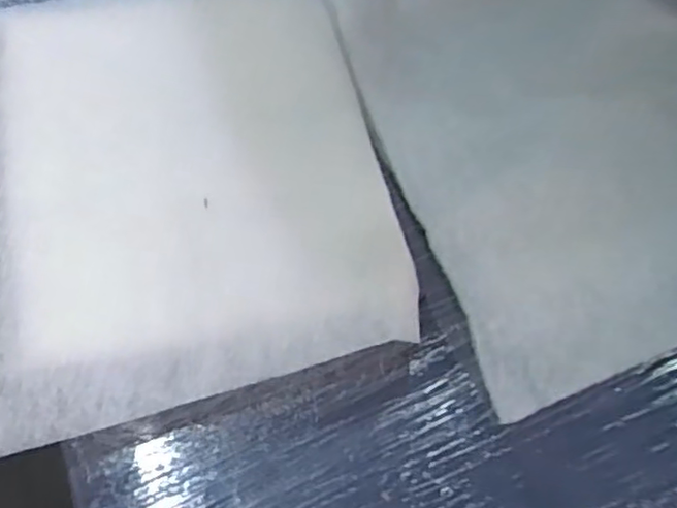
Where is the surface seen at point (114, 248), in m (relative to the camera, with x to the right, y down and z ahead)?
(-0.229, -0.005, 0.637)

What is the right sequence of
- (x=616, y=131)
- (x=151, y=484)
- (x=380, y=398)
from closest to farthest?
(x=151, y=484)
(x=380, y=398)
(x=616, y=131)

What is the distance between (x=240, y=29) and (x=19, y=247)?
36.5 cm

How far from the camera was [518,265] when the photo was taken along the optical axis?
2.486 feet

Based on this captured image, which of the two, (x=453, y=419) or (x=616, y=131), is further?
(x=616, y=131)

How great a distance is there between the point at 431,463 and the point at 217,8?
56.3 cm

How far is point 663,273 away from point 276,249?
43.1cm

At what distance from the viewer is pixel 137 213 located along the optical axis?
0.66 m

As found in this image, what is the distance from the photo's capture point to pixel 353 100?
79.9 centimetres

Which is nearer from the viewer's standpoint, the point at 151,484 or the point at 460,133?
the point at 151,484

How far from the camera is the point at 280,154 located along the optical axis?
28.86 inches

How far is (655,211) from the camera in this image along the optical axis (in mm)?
812

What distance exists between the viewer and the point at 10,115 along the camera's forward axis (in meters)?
0.67

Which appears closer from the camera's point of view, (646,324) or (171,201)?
(171,201)

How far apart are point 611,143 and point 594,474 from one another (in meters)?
0.39

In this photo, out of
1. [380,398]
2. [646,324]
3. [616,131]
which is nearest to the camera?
[380,398]

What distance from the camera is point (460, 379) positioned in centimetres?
72.3

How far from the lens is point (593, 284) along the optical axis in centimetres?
77.7

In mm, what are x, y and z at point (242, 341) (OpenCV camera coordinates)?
(-96, 84, 630)

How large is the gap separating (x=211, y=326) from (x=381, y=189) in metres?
0.25

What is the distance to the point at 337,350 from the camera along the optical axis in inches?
25.33

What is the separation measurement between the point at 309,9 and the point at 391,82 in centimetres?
13.7

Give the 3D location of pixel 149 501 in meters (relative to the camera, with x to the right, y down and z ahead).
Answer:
(-0.184, 0.237, 0.619)
